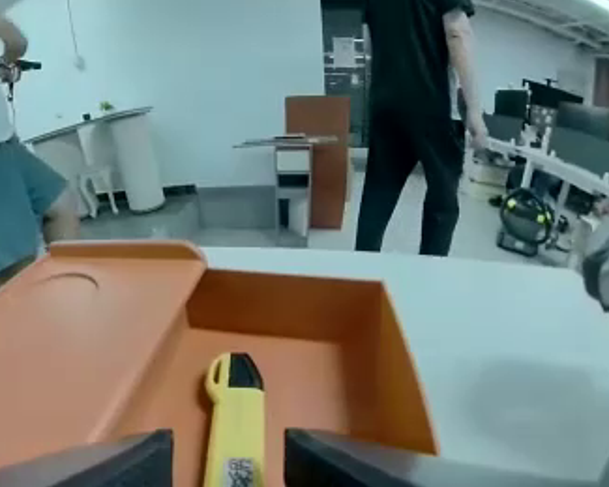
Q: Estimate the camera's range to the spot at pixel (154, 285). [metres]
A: Approximately 0.149 metres
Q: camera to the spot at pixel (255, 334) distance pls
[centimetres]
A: Approximately 20.7 centimetres
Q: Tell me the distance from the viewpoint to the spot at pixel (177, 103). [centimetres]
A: Approximately 209.9 centimetres
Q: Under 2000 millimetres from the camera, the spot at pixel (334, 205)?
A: No
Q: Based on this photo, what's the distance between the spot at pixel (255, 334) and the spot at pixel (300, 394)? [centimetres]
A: Approximately 6.1 centimetres
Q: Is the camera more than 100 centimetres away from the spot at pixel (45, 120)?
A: Yes
